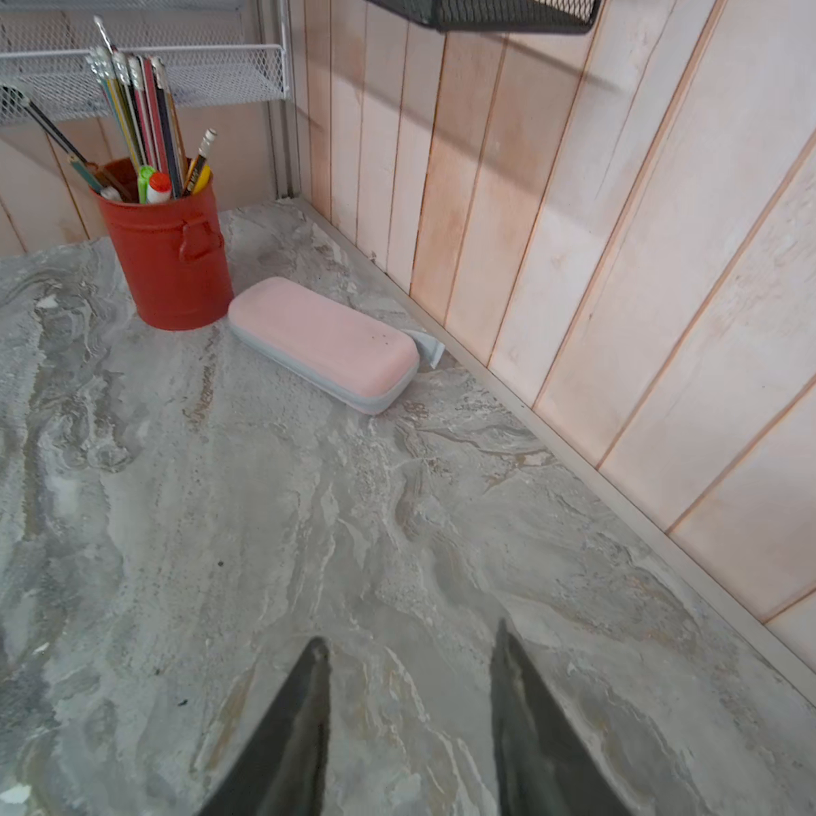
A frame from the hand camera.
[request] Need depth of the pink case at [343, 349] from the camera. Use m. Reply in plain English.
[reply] The pink case at [343, 349] lies at roughly 0.377 m from the camera.
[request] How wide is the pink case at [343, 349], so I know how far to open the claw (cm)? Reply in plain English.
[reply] Measured across, the pink case at [343, 349] comes to 7.0 cm.
